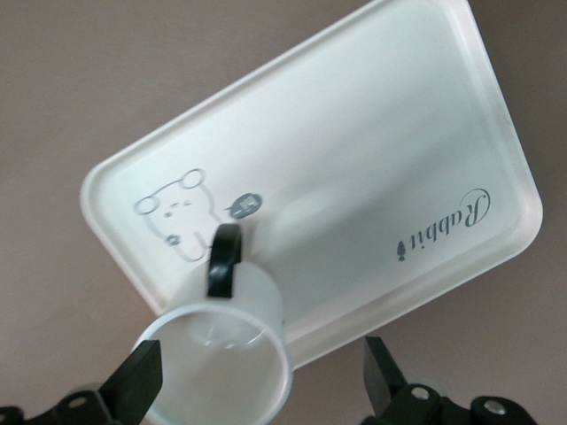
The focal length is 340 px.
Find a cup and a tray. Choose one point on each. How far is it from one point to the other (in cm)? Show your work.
Cup: pixel (227, 367), depth ≈ 26.8 cm
Tray: pixel (365, 159), depth ≈ 25.9 cm
Difference across the image ≈ 19.3 cm
Depth difference = 26.8 - 25.9 = 0.9 cm
Straight-line distance = √(difference across the image² + depth difference²) = √(19.3² + 0.9²) = 19.3 cm
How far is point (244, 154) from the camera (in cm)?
25.4
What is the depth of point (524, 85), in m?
0.251
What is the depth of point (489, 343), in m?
0.303
